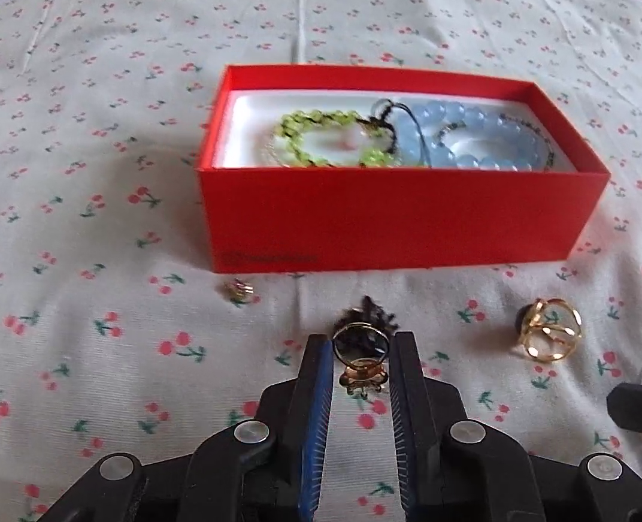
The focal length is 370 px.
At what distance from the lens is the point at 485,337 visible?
0.18 metres

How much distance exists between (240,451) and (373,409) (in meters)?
0.09

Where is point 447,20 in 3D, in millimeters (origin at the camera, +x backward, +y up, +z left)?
(-375, 237, -122)

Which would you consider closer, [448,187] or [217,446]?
[217,446]

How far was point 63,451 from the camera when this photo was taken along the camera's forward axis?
5.37 inches

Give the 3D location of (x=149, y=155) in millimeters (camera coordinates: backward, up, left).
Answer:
(-242, 60, 103)

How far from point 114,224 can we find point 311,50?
222 mm

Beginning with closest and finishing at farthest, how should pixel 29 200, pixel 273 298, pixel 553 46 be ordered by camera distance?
pixel 273 298
pixel 29 200
pixel 553 46

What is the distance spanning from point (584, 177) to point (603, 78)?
28.6cm

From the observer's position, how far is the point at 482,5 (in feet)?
1.31

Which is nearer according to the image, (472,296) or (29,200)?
(472,296)

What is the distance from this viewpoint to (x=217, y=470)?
6.8 centimetres

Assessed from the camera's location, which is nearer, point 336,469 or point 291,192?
point 336,469

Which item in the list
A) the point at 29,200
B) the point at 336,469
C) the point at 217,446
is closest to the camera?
the point at 217,446

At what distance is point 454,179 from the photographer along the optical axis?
162 millimetres

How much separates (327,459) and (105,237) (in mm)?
147

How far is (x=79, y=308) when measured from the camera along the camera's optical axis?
17.6 cm

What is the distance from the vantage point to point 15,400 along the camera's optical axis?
0.15 m

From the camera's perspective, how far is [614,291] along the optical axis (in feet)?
0.61

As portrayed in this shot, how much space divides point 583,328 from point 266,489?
16.7cm

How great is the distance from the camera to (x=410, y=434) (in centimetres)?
7.8

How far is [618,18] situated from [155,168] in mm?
572

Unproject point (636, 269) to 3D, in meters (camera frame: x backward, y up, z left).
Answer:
(-0.191, -0.008, -0.167)
